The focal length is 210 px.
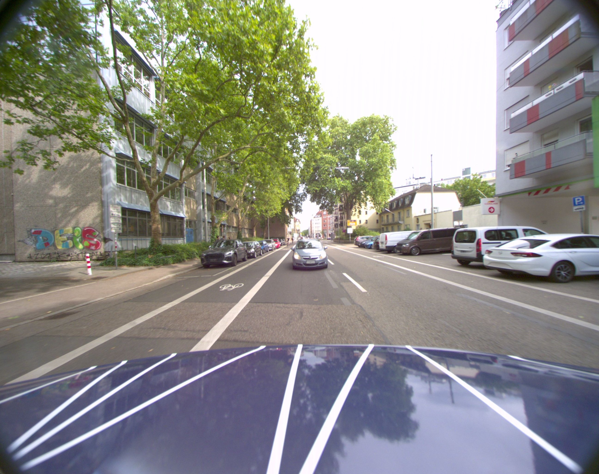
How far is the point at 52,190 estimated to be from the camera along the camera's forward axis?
14.1m

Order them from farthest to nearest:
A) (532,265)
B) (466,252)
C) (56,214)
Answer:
(56,214) > (466,252) > (532,265)

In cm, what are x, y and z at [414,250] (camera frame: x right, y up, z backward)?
(853, -81, -1577)

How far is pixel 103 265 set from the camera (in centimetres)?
1145

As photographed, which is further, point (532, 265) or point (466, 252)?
point (466, 252)

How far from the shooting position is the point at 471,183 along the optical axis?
149ft

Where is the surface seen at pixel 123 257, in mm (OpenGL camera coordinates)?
(-11041, -1157, -13136)

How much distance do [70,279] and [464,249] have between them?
1740 centimetres

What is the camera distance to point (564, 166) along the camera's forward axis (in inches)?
406

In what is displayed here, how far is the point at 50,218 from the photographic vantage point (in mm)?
14083

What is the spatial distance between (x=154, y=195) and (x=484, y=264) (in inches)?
680

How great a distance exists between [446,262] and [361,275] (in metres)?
7.24

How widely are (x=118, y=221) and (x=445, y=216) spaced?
41623mm

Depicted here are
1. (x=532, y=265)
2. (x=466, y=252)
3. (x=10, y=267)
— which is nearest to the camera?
(x=532, y=265)

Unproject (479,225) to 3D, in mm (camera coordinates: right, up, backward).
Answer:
(23982, 1815, -28184)

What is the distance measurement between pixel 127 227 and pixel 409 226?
48376 millimetres

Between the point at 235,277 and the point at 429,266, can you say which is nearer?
the point at 235,277

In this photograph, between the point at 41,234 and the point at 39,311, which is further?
the point at 41,234

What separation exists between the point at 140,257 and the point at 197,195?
15674 millimetres

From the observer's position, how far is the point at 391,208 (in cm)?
5563

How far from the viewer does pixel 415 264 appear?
39.5 feet

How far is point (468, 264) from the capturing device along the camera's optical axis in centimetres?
1024

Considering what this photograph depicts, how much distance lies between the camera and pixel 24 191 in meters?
14.1
